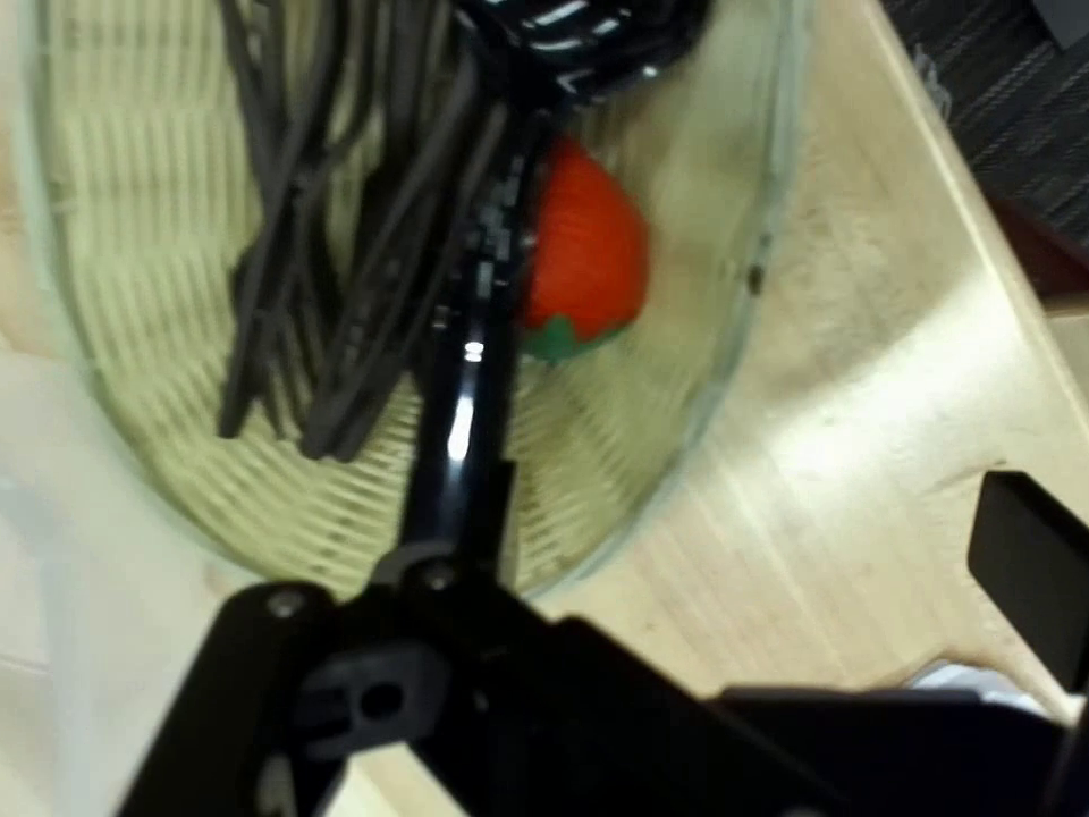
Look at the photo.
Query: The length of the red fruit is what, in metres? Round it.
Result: 0.04 meters
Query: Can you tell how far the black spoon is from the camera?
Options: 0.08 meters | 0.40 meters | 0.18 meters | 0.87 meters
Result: 0.18 meters
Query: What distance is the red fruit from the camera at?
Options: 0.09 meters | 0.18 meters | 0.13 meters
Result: 0.18 meters
